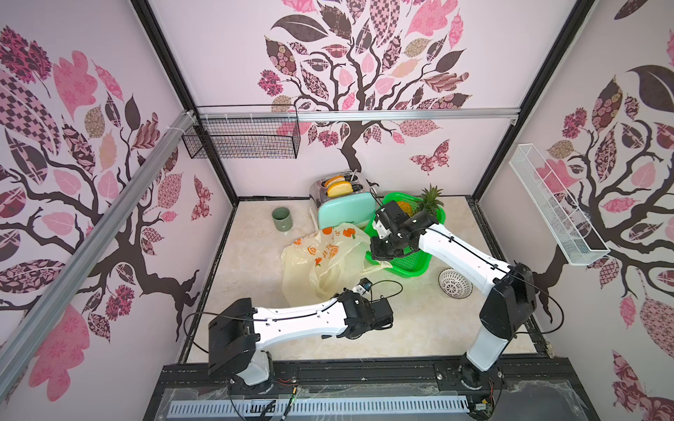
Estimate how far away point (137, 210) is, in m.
0.70
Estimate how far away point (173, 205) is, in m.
0.84
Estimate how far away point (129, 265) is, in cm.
67.1
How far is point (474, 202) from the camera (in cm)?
125.5
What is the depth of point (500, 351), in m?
0.57
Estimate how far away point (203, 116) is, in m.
0.92
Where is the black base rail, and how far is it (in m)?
(338, 378), 0.763 m
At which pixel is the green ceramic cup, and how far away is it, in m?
(281, 216), 1.080 m
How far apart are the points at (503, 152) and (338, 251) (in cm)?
78.7
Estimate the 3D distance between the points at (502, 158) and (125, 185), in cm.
130.7
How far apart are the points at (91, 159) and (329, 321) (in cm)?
63.6
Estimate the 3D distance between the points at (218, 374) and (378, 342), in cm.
52.1
